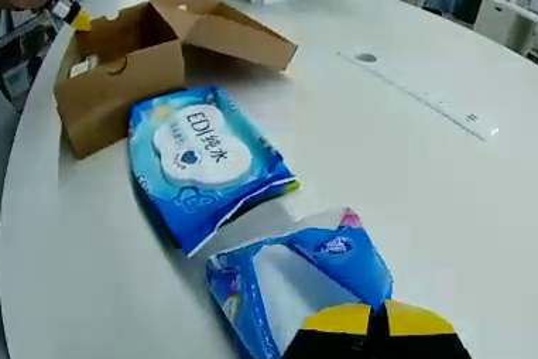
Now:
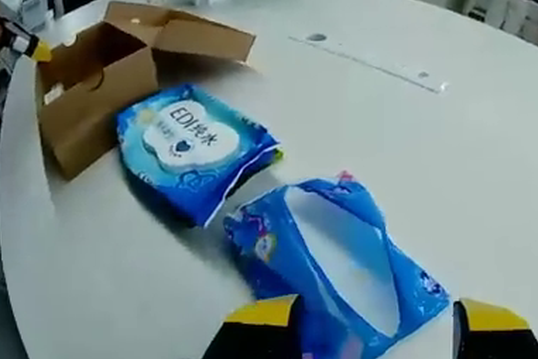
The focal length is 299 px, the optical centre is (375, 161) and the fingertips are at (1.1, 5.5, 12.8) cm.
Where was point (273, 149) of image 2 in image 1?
[284, 182]
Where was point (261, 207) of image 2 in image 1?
[235, 260]
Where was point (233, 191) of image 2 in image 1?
[229, 222]
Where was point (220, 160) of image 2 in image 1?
[225, 182]
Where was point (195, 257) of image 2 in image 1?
[182, 285]
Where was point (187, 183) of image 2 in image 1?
[183, 200]
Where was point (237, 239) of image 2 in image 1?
[213, 288]
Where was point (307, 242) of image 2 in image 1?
[269, 315]
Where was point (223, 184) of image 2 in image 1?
[221, 211]
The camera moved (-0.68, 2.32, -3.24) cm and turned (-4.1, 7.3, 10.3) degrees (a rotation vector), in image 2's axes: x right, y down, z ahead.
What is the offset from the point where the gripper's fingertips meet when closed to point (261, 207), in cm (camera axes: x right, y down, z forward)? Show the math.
Match in image 1: (235, 260)
Lens distortion: too large to triangulate
Depth ≈ 16.7 cm
Right of the camera ≈ -6.7 cm
Down from the camera ≈ 2.7 cm
Offset = (right, down, depth) − fingertips = (-6.7, 2.7, 16.7) − (1.1, 5.5, 12.8) = (-7.8, -2.8, 3.9) cm
Between the fingers? no
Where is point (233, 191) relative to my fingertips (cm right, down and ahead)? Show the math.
Match in image 1: (229, 222)
Lens distortion: too large to triangulate
Depth ≈ 22.2 cm
Right of the camera ≈ -11.5 cm
Down from the camera ≈ 2.4 cm
Offset = (right, down, depth) − fingertips = (-11.5, 2.4, 22.2) − (1.1, 5.5, 12.8) = (-12.6, -3.1, 9.4) cm
Between the fingers? no
